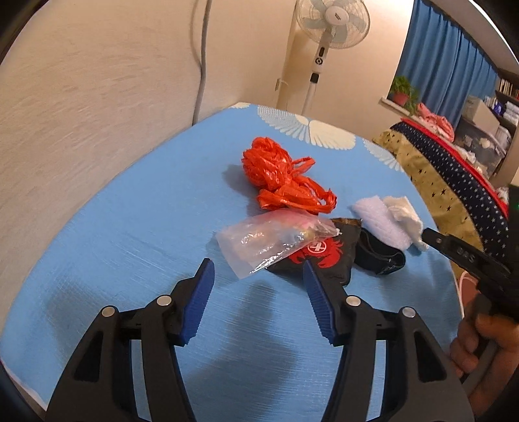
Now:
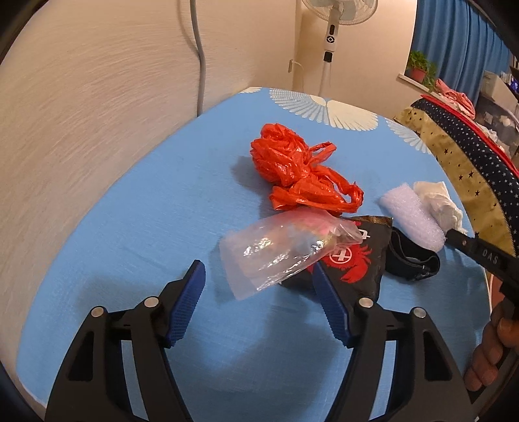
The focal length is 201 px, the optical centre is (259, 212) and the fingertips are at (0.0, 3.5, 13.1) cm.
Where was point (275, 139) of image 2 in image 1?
[265, 150]
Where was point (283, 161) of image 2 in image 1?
[270, 168]
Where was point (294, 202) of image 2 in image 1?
[279, 202]
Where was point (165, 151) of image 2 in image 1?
[163, 154]
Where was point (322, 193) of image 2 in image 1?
[302, 196]
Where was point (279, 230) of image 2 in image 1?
[267, 224]
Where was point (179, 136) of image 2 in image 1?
[175, 142]
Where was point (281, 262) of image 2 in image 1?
[270, 248]
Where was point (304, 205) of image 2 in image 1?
[287, 205]
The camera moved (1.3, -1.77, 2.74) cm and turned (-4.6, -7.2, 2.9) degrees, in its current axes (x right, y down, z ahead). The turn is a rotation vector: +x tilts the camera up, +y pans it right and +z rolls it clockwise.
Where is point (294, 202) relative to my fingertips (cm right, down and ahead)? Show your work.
Same point in image 1: (279, 202)
Lens distortion: small
With the camera's turn undone = (279, 202) rotated by (4.6, 7.2, -2.9) degrees = (304, 184)
Disparity in y = 184 − 202 = -18 px
Pixels from centre = 184 − 212 = -28 px
Depth = (focal length × move down − pixels from centre × move ahead) ÷ disparity = (201 × (-1.77) − (-28) × 2.74) ÷ (-18) = (-355.77 − (-76.72)) ÷ (-18) = -279.05 ÷ (-18) = 15.5 cm
Right of the camera = (x − centre x) × depth ÷ focal length = (294 − 259) × 15.5 ÷ 201 = 2.7 cm
Down from the camera = (y − centre y) × depth ÷ focal length = (202 − 212) × 15.5 ÷ 201 = -0.8 cm
Offset = (right, down, depth) − fingertips = (2.7, -0.8, 15.5) − (0.0, 3.5, 13.1) = (2.7, -4.3, 2.4) cm
Is that point where the fingertips would close? no
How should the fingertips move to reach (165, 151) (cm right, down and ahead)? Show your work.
Same point in image 1: (163, 154)
Lens distortion: too large to triangulate
Estimated depth ≈ 21.6 cm
Right of the camera ≈ -11.4 cm
Down from the camera ≈ -7.3 cm
Offset = (right, down, depth) − fingertips = (-11.4, -7.3, 21.6) − (0.0, 3.5, 13.1) = (-11.4, -10.8, 8.5) cm
Is that point where the fingertips would close? no
